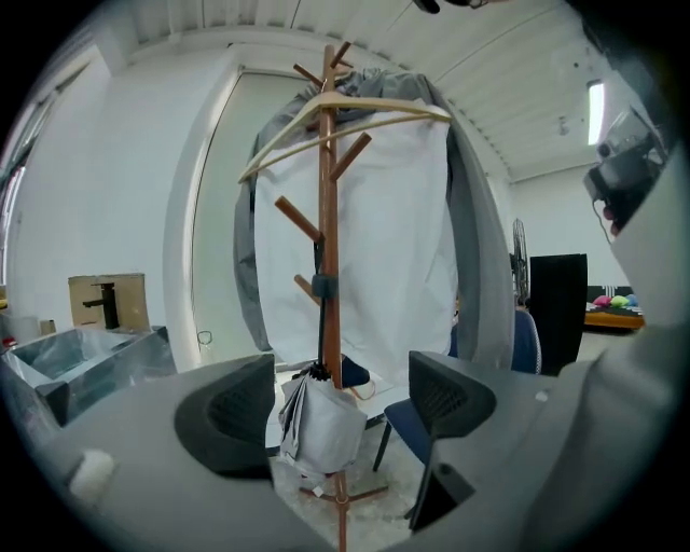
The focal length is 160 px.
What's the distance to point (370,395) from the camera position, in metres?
0.736m
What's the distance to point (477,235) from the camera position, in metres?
0.219m
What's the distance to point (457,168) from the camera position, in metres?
0.213m
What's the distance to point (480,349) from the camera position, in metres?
0.221m
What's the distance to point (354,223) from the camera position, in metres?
0.261m
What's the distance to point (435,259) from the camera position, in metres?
0.209m
